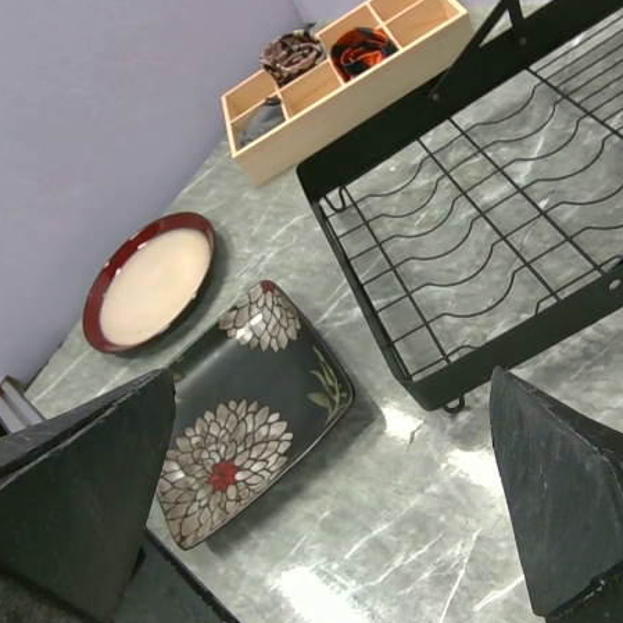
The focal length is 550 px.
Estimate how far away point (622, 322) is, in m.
0.39
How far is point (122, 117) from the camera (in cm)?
73.3
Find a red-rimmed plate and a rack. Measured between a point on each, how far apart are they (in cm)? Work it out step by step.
Red-rimmed plate: pixel (181, 221), depth ~ 69.8 cm
Rack: pixel (564, 172), depth ~ 47.4 cm
Offset in the image plane ~ 40.3 cm
Depth offset = 69.8 - 47.4 = 22.4 cm
Distance = sqrt(offset in the image plane**2 + depth offset**2) = sqrt(40.3**2 + 22.4**2) = 46.1 cm
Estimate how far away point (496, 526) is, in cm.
35.6
